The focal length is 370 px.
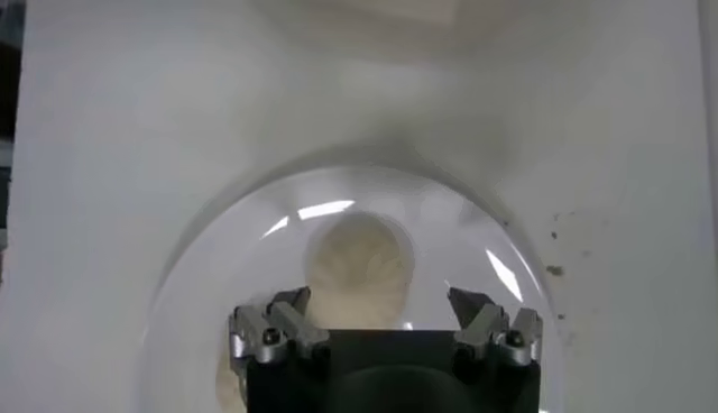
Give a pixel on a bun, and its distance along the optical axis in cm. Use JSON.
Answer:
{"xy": [359, 262], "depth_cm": 29.1}

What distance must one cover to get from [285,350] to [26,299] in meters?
0.268

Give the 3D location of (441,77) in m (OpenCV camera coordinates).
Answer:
(0.068, -0.113, 0.320)

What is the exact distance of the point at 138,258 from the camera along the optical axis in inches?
11.43

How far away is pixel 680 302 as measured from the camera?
0.318 m

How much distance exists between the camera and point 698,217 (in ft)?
1.066

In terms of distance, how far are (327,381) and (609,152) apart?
0.323 m

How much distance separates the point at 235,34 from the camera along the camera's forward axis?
0.312 metres

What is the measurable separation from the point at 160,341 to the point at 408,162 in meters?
0.238

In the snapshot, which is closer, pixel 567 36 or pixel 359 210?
pixel 359 210

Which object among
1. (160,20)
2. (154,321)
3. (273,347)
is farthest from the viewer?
(160,20)

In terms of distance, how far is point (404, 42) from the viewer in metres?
0.320

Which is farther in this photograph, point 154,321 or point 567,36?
point 567,36

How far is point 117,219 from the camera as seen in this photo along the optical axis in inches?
11.49

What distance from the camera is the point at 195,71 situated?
30.7 centimetres

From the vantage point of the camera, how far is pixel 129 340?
28.5 cm

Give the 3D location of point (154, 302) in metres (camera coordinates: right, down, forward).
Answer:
(-0.165, 0.074, 0.288)

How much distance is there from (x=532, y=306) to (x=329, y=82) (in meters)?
0.250
